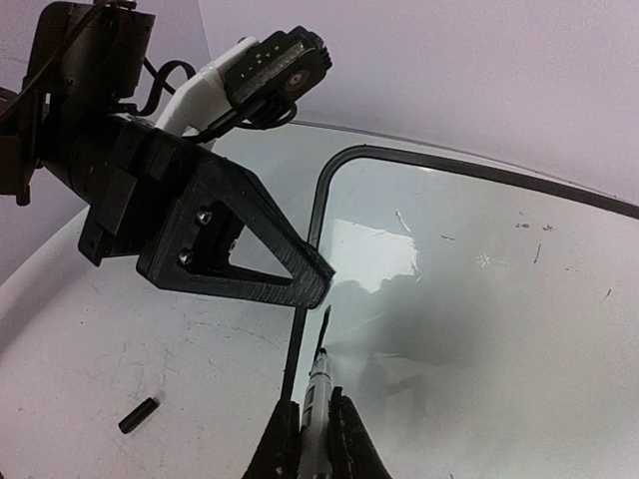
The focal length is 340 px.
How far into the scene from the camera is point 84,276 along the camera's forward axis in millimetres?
391

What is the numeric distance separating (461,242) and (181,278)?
12.2 centimetres

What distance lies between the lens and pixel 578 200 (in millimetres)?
108

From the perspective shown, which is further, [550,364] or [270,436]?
[550,364]

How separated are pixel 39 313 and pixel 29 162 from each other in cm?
31.5

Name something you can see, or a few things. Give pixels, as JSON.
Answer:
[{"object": "marker", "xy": [318, 383]}]

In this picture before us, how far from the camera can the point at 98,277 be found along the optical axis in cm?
38.7

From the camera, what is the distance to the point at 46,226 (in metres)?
0.474

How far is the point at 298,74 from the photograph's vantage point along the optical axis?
0.155 metres

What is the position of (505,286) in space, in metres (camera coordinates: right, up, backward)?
(0.078, -0.019, -0.124)

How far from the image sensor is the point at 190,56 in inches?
25.62

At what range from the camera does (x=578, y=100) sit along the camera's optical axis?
0.377 meters

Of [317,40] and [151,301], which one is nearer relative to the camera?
[317,40]

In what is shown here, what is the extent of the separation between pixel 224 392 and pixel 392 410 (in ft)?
0.576

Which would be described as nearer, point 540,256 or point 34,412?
point 540,256

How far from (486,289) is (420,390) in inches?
2.13

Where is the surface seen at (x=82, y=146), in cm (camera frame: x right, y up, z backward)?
(-12.6, 5.2, -15.6)

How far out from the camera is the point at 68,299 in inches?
14.29
